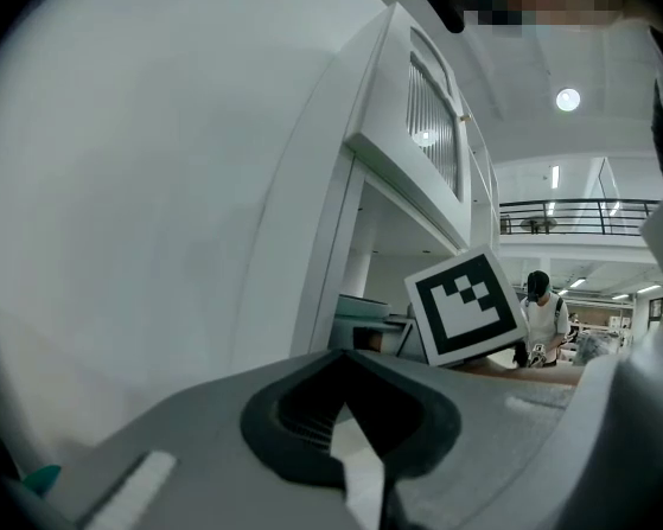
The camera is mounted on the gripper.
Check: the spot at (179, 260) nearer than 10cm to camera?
No.

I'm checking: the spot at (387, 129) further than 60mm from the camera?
Yes.

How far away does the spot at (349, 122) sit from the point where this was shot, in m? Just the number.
0.117

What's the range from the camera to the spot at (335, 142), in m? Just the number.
0.128

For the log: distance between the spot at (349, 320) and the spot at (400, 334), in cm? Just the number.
4.3

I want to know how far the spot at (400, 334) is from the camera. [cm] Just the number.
12.9

